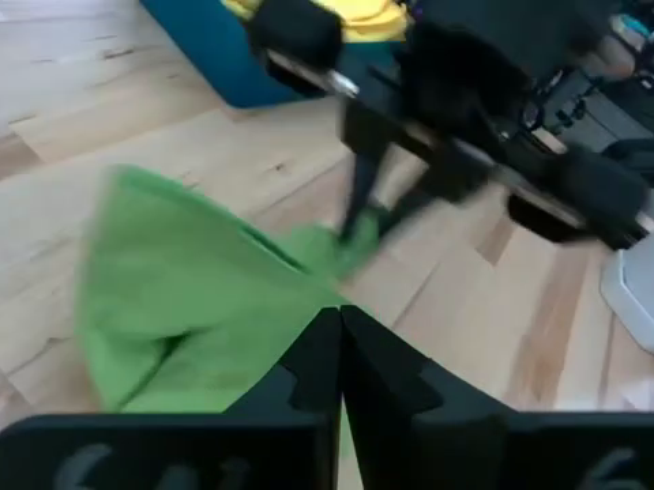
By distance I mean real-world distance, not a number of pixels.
[request] What distance separates the spot at pixel (112, 176) from the spot at pixel (617, 372)?
[reply] 17.8 inches
[request] How far back from the lens is the spot at pixel (631, 297)?
[reply] 18.2 inches
[request] Need the farther of the spot at pixel (112, 176) and the spot at pixel (265, 381) from the camera.
[reply] the spot at pixel (112, 176)
[request] Which is nearer in depth, the spot at pixel (117, 357) or the spot at pixel (617, 372)?
[reply] the spot at pixel (117, 357)
[request] Between the spot at pixel (382, 263) and the spot at pixel (592, 169), what's closest to the camera?
[reply] the spot at pixel (592, 169)
[request] What's the length of the vector from the spot at pixel (382, 263) to the spot at pixel (117, 357)?
[reply] 8.2 inches
